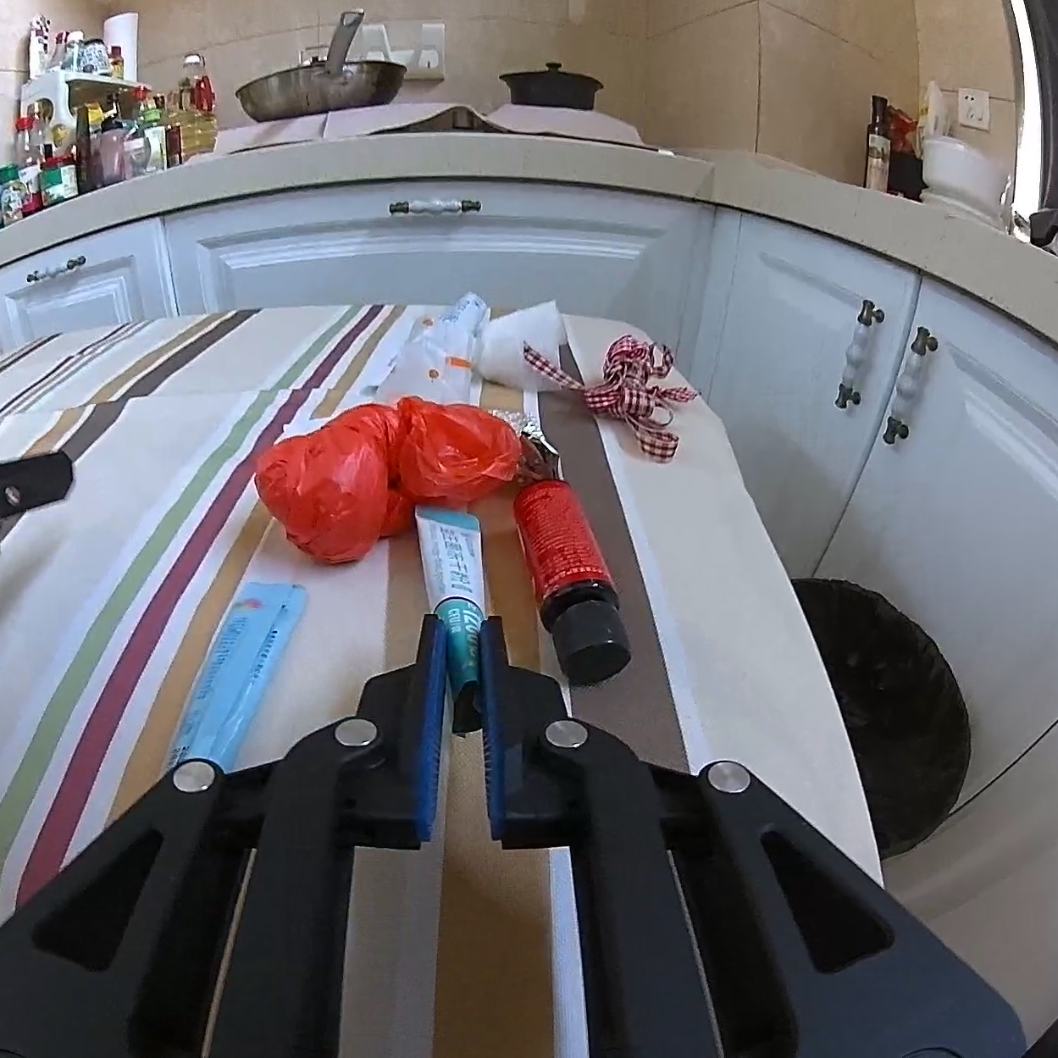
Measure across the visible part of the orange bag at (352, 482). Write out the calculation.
Physical size ≈ 8.3 cm
Edges: (279, 520), (489, 414)
Size in pixels = √((489 − 279)² + (520 − 414)²) = 235 px
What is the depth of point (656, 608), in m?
0.162
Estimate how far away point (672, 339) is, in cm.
76.8
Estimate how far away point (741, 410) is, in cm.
66.9
